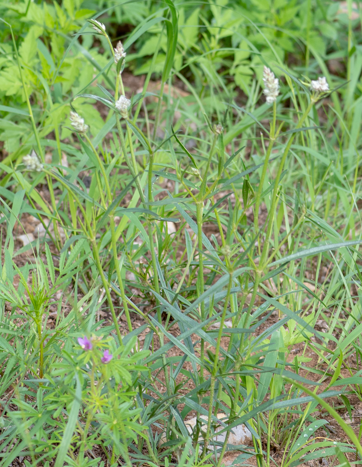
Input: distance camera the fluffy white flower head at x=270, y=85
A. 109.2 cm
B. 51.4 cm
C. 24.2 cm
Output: B
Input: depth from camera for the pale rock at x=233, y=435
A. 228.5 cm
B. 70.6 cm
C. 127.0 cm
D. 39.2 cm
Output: B
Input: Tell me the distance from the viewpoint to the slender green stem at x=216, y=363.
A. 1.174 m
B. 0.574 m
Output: B
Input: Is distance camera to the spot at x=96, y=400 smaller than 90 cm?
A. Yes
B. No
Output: A
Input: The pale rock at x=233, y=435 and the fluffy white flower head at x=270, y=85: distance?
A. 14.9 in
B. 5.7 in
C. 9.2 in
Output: A
